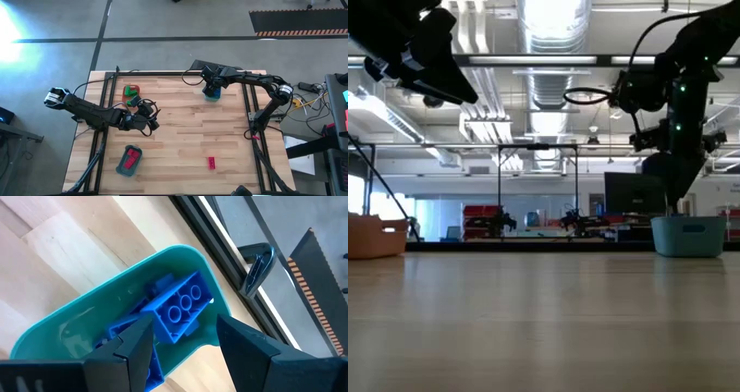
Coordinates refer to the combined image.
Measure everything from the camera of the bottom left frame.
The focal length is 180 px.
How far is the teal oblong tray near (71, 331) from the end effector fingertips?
12.1 centimeters.
